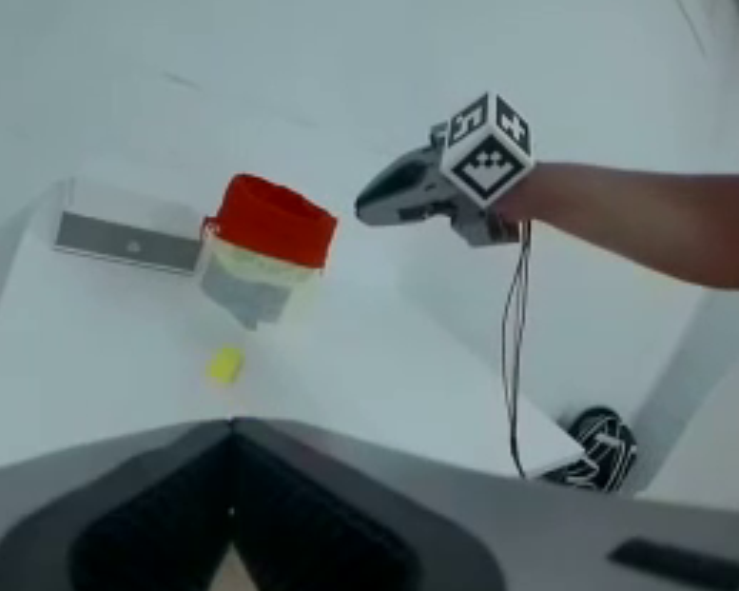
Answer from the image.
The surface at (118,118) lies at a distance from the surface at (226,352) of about 45 centimeters.
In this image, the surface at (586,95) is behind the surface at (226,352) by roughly 75 centimeters.
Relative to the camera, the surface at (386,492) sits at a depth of 9 centimeters.
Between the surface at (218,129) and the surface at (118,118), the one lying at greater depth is the surface at (218,129).
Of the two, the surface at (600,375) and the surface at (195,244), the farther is the surface at (600,375).
